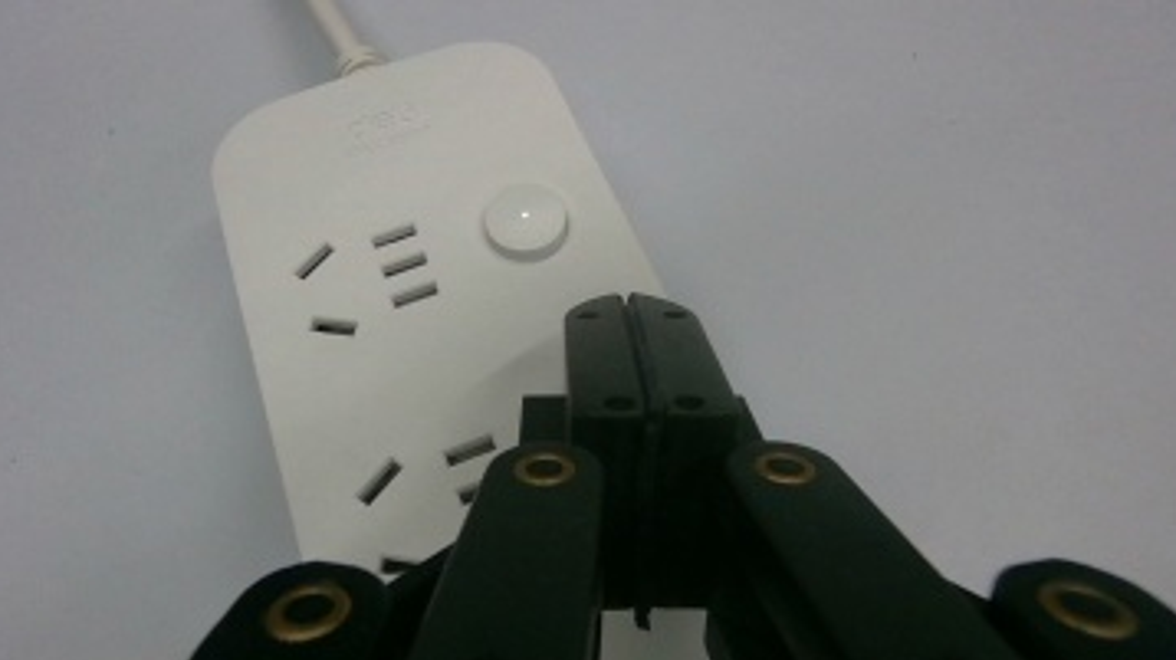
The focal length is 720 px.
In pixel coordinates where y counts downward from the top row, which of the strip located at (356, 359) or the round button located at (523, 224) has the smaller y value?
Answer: The round button
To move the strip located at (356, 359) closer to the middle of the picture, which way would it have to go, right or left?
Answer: Right
